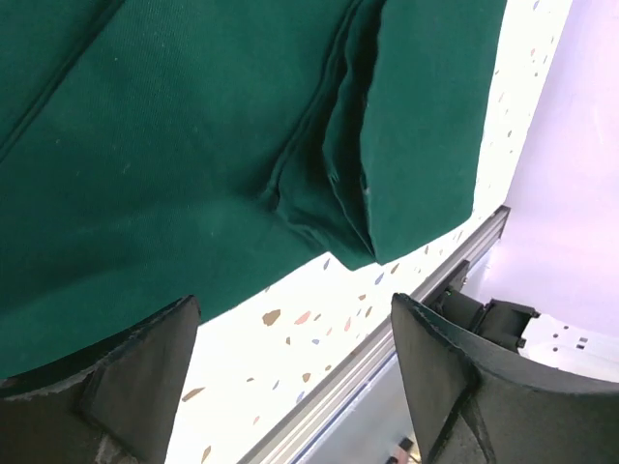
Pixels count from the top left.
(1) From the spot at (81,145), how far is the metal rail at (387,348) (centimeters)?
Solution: Best guess: 46.8 centimeters.
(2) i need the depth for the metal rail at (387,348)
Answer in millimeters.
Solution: 521 millimeters or so.
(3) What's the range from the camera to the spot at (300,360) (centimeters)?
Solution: The depth is 34.3 centimeters.
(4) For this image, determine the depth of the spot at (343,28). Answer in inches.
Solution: It's roughly 7.3 inches from the lens.
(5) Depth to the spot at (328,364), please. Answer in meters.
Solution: 0.399 meters.
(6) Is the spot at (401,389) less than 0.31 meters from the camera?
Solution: Nope
